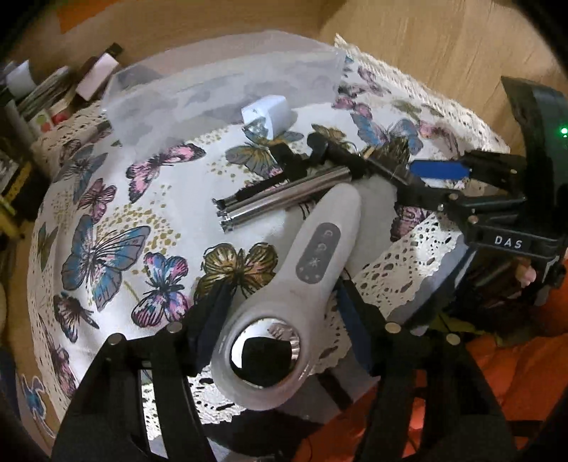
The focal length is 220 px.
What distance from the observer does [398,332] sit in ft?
0.22

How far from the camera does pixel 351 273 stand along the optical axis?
127mm

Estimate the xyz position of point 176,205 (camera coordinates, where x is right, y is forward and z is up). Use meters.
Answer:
(-0.081, 0.148, 0.018)

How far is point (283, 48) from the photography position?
0.806 feet

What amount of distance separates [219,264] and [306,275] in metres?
0.06

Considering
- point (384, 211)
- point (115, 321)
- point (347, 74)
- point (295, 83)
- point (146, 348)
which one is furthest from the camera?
point (347, 74)

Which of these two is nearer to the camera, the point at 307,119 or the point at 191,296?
the point at 191,296

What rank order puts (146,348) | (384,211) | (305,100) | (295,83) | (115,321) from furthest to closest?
(305,100)
(295,83)
(384,211)
(115,321)
(146,348)

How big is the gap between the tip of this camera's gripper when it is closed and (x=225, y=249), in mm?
43

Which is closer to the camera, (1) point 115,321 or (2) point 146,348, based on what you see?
(2) point 146,348

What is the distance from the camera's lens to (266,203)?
14.2 centimetres

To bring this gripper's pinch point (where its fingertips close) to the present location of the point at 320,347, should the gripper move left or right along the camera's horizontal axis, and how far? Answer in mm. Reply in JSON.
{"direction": "right", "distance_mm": 19}

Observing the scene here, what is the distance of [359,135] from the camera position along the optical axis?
207mm

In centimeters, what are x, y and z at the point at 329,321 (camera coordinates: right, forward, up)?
(2.5, 11.1, -5.0)

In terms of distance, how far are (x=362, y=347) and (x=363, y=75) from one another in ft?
1.43

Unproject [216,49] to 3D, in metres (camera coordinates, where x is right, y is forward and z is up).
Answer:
(-0.126, 0.288, 0.335)

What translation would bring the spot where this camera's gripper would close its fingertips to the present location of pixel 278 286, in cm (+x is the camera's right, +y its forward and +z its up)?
(-0.3, -3.1, 0.9)

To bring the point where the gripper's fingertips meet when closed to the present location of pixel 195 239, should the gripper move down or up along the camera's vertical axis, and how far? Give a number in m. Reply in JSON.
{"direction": "up", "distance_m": 0.028}

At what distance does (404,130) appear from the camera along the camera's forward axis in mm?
213

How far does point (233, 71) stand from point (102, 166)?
16.5 centimetres

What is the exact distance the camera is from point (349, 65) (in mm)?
331

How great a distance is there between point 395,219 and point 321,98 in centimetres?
17.7

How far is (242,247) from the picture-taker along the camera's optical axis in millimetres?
135

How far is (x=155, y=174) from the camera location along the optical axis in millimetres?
162

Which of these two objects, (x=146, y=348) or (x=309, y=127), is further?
(x=309, y=127)

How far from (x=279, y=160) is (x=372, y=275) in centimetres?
11.3

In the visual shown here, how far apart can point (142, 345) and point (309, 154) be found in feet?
0.59
